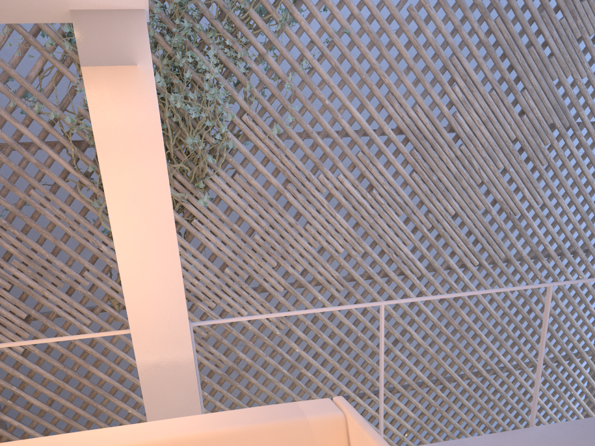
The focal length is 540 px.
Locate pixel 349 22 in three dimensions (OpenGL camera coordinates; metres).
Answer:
(0.26, 0.94, -3.31)

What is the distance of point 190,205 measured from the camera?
297 centimetres

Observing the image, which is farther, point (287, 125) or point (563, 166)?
point (563, 166)

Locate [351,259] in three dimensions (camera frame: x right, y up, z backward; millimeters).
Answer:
(446, -295, -4649)

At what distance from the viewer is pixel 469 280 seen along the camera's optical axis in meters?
3.59

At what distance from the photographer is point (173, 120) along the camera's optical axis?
2.94 metres

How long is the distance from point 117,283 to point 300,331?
1056mm

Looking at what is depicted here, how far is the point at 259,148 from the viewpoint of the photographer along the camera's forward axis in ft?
10.2

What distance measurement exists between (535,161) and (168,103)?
220 cm

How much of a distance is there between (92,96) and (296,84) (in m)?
3.27

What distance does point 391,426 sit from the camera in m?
3.44

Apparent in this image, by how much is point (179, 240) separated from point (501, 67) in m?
2.07

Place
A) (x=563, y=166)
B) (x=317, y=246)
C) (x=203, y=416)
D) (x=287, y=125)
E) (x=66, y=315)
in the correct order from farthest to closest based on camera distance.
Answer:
1. (x=563, y=166)
2. (x=317, y=246)
3. (x=287, y=125)
4. (x=66, y=315)
5. (x=203, y=416)

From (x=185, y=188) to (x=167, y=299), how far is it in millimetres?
1698

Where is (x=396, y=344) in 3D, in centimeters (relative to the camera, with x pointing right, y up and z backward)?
(65, -75, -348)

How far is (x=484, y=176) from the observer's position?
357 centimetres

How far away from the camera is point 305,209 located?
3.19 m

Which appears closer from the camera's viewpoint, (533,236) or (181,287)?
(181,287)

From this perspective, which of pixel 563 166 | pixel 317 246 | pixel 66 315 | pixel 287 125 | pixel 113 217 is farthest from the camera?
pixel 563 166

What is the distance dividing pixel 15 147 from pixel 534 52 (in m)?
2.83

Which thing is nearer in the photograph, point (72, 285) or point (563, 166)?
point (72, 285)

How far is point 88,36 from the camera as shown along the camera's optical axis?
1331mm

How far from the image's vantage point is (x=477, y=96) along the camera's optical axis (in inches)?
139
